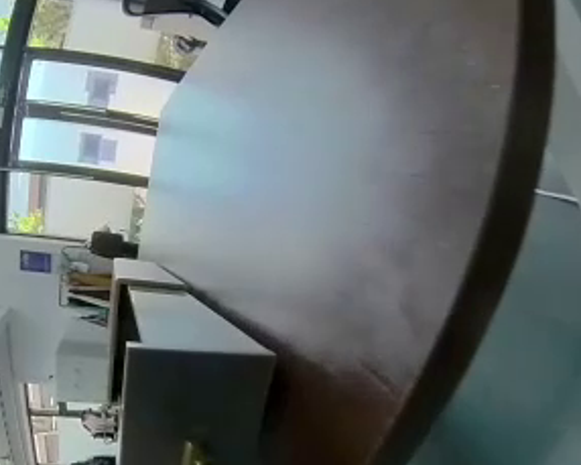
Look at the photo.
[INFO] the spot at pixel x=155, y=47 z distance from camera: 4.0 m.
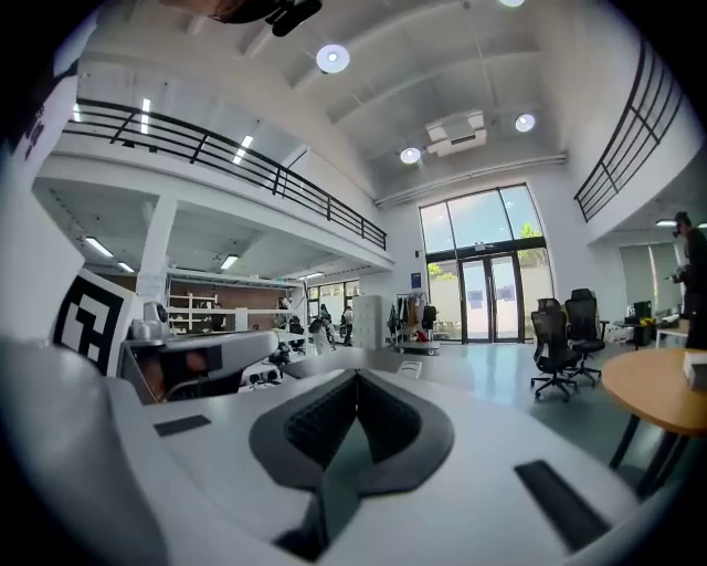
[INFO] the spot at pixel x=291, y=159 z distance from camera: 4.0 m.
